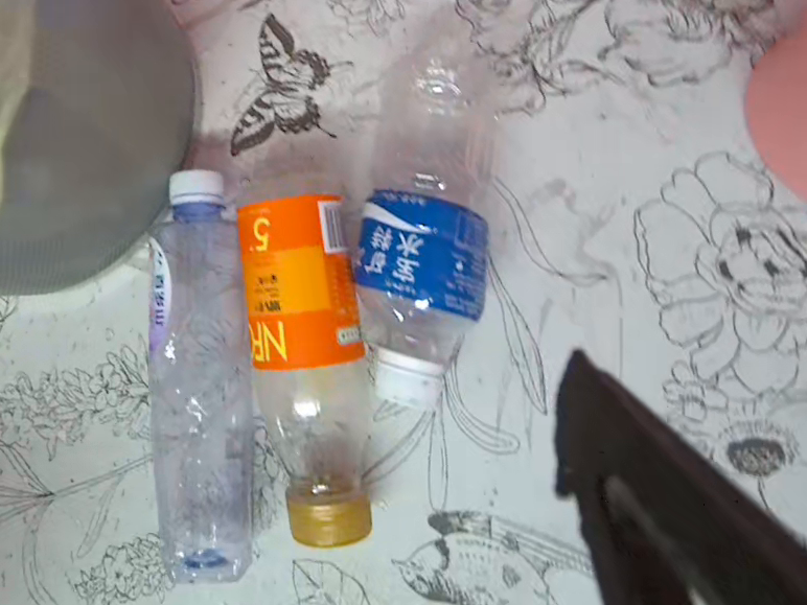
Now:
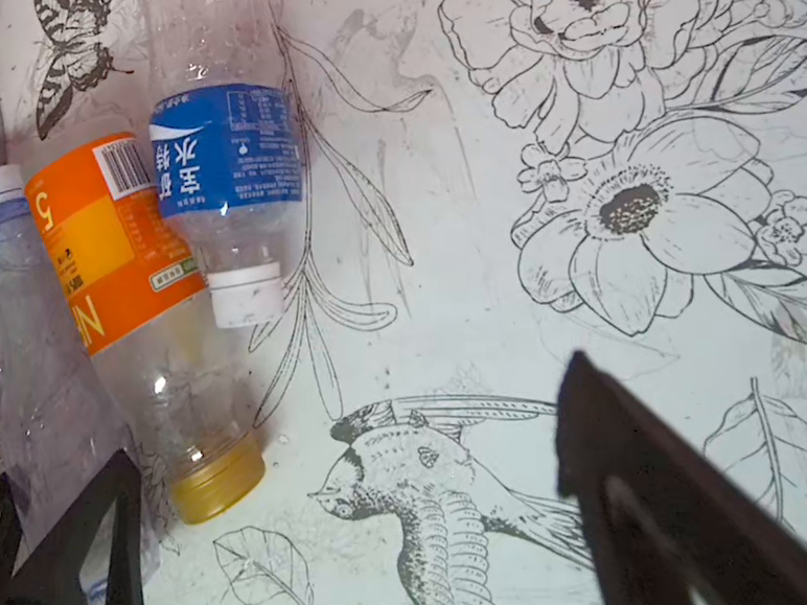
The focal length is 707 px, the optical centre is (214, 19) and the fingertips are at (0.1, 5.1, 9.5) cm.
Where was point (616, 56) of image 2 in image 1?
[783, 325]
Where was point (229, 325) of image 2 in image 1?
[382, 396]
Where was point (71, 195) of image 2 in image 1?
[290, 233]
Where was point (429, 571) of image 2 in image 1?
out of view
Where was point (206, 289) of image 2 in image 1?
[372, 359]
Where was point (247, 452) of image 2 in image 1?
[362, 507]
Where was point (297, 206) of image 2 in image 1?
[472, 325]
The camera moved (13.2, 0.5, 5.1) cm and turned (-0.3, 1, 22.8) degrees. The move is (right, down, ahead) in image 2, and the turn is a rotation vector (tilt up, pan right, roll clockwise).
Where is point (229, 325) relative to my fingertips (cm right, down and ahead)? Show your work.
In image 1: (382, 396)
Lens distortion: small
With the camera's turn undone = (382, 396) rotated by (0.3, -1, -22.8) degrees = (500, 298)
Shift in x = 500 - 229 = 271 px
Pixels from centre = 500 - 214 = 286 px
Depth = (focal length × move right - pixels from centre × move ahead) / shift = (707 × 13.2 - 286 × 5.1) / 271 = (9332.4 - 1458.6) / 271 = 7873.8 / 271 = 29.1 cm
Right of the camera ≈ 0.6 cm
Down from the camera ≈ 11.7 cm
Offset = (right, down, depth) - fingertips = (0.6, 11.7, 29.1) - (0.1, 5.1, 9.5) = (0.5, 6.6, 19.6) cm
Would closing now pinch that exact spot? no
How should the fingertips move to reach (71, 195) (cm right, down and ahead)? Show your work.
In image 1: (290, 233)
Lens distortion: small
With the camera's turn undone = (290, 233) rotated by (0.3, -1, -22.8) degrees = (354, 185)
Shift in x = 354 - 71 = 283 px
Pixels from centre = 354 - 214 = 140 px
Depth = (focal length × move right - pixels from centre × move ahead) / shift = (707 × 13.2 - 140 × 5.1) / 283 = (9332.4 - 714) / 283 = 8618.4 / 283 = 30.5 cm
Right of the camera ≈ -6.2 cm
Down from the camera ≈ 7.1 cm
Offset = (right, down, depth) - fingertips = (-6.2, 7.1, 30.5) - (0.1, 5.1, 9.5) = (-6.3, 2.0, 21.0) cm
Would closing now pinch that exact spot? no
